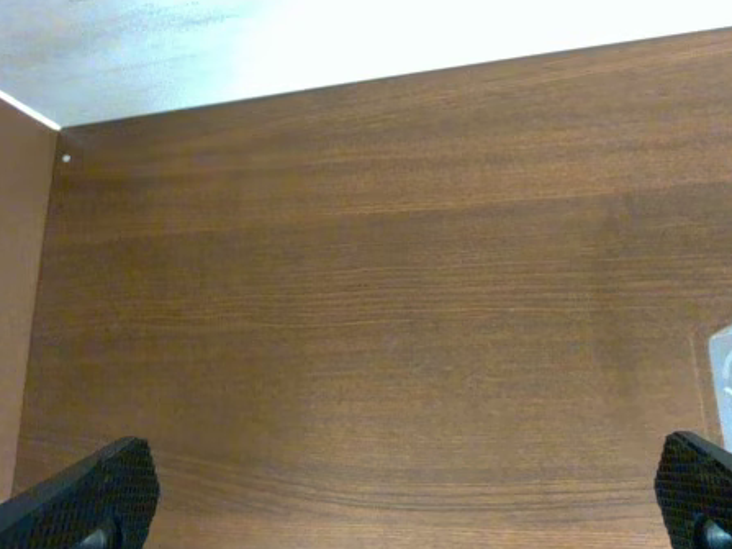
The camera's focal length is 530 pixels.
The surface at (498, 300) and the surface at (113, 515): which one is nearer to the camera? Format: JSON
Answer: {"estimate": "surface at (113, 515)"}
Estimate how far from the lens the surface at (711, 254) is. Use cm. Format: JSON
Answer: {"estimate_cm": 41.8}
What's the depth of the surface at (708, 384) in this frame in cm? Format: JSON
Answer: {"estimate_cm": 39.9}
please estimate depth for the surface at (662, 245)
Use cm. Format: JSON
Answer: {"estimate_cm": 43.2}
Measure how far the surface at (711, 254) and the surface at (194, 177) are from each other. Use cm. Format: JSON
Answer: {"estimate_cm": 51.7}
